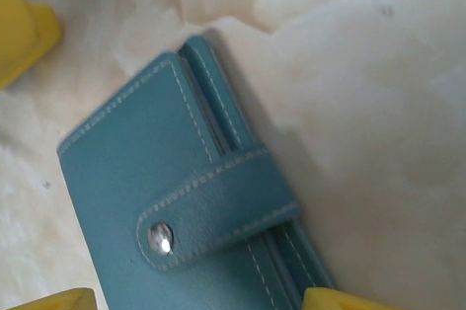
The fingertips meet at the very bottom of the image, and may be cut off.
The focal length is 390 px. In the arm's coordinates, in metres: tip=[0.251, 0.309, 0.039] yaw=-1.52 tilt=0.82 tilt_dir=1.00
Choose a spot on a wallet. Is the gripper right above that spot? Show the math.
Wallet: at (197, 245)
Where the gripper would land: (238, 289)
Offset right in the picture ≈ -0.009 m
Offset up in the picture ≈ 0.012 m
Picture right, in the arm's axes = (cos(yaw), sin(yaw)) = (cos(-1.52), sin(-1.52)) = (0.051, -0.999)
Picture up, in the arm's axes = (-sin(yaw), cos(yaw)) = (0.999, 0.051)
Move = offset right · picture right + offset up · picture up = -0.009 · (0.051, -0.999) + 0.012 · (0.999, 0.051) = (0.012, 0.010) m
New position = tip + move = (0.251, 0.309) + (0.012, 0.010) = (0.263, 0.319) m
Distance to move = √(0.012² + 0.010²) = 0.016 m
Lined up (within 0.02 m)? 0.016 < 0.02, so yes
